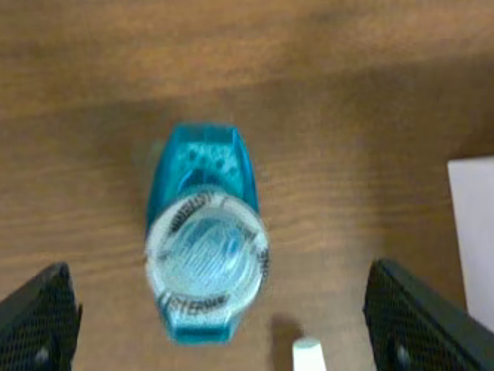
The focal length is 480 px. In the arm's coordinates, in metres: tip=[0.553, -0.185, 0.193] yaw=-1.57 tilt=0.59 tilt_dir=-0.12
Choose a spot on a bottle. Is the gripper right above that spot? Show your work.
Bottle: pixel (206, 239)
Where the gripper would land: (211, 257)
Gap right in the image ≈ -0.002 m
Gap up in the image ≈ 0.004 m
Image right, in the arm's axes = (cos(yaw), sin(yaw)) = (cos(-1.57), sin(-1.57)) = (0.001, -1.000)
Image up, in the arm's axes = (-sin(yaw), cos(yaw)) = (1.000, 0.001)
Move = gap right · image right + gap up · image up = -0.002 · (0.001, -1.000) + 0.004 · (1.000, 0.001) = (0.004, 0.002) m
Goal = tip + move = (0.553, -0.185) + (0.004, 0.002) = (0.557, -0.183) m
Length of the move = √(0.004² + 0.002²) = 0.004 m
Lined up (within 0.02 m)? 0.004 < 0.02, so yes
